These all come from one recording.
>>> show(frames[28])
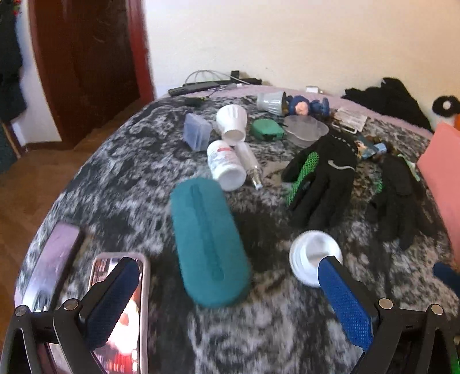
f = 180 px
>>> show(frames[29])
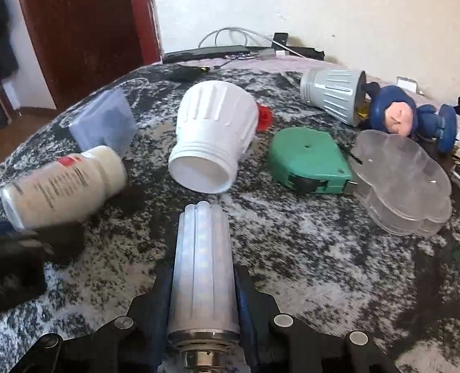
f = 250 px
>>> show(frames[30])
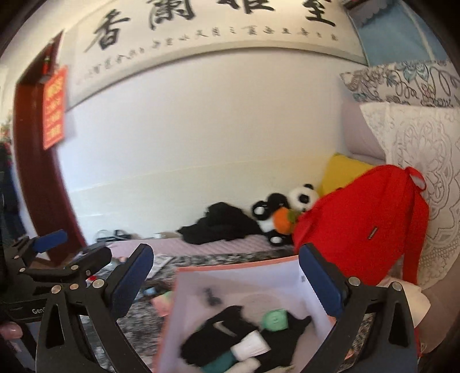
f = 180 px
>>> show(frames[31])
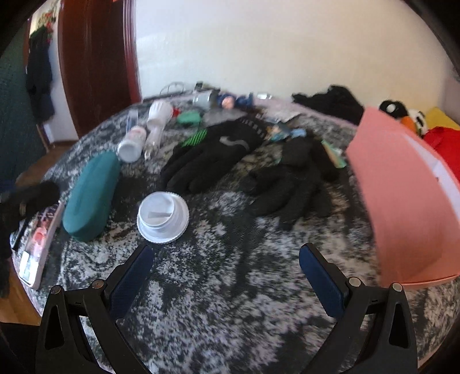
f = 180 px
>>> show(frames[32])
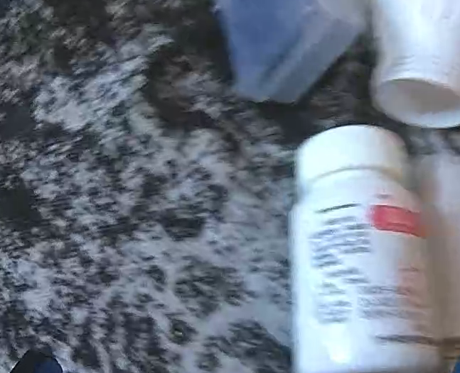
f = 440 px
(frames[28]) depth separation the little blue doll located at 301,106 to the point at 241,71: 27.6 centimeters
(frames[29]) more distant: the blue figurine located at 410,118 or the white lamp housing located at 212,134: the blue figurine
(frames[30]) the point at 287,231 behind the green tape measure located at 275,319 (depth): 29.2 centimeters
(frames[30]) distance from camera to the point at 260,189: 83.0 centimeters
